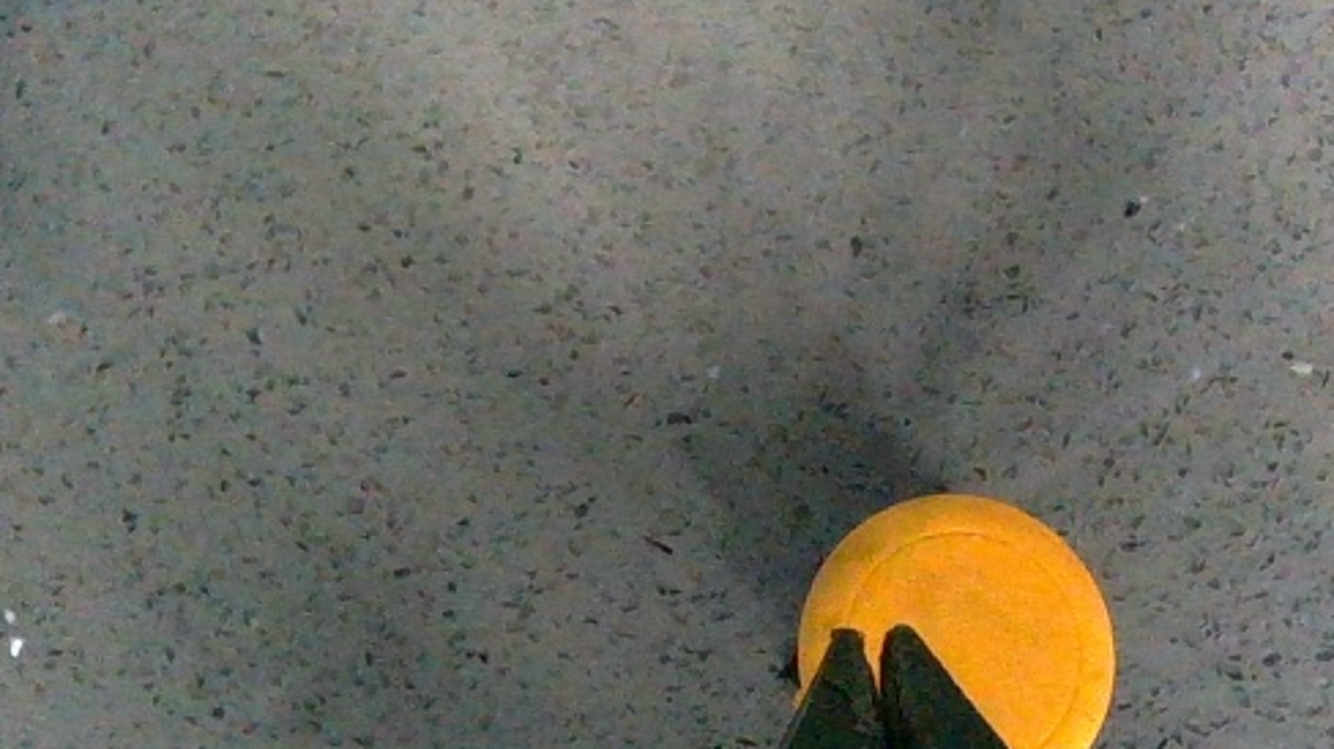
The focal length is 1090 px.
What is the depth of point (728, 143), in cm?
20.8
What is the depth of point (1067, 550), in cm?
12.3
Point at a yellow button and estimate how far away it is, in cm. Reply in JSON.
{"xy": [996, 594], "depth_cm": 12.1}
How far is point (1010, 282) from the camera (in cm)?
20.3
